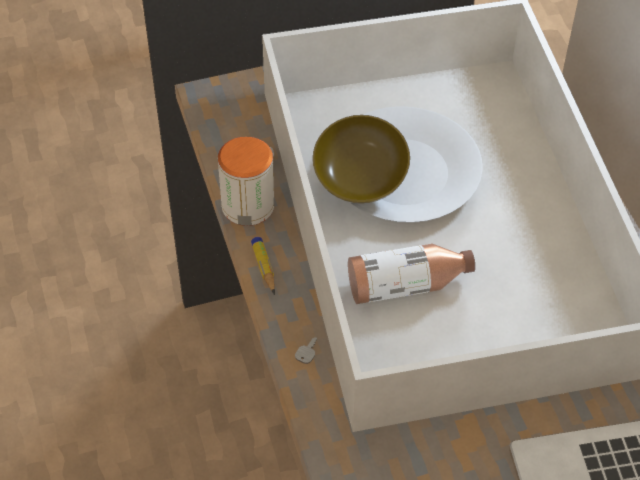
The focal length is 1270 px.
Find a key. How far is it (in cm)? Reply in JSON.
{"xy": [306, 352], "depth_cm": 163.9}
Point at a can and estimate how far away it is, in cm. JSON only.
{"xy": [246, 180], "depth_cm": 169.3}
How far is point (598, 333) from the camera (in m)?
1.520
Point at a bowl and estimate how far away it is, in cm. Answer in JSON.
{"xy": [361, 158], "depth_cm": 180.2}
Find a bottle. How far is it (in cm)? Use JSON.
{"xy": [405, 271], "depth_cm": 165.0}
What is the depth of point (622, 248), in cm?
164.8
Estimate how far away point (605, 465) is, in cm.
153.0
